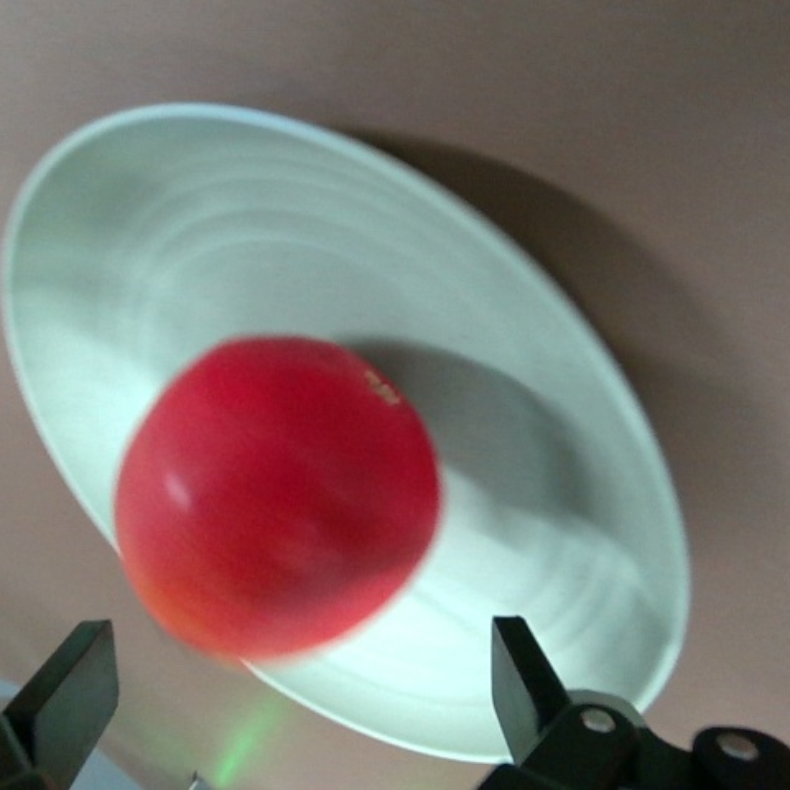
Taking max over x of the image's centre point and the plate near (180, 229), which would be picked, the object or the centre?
the centre
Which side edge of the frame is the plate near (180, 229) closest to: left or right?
left
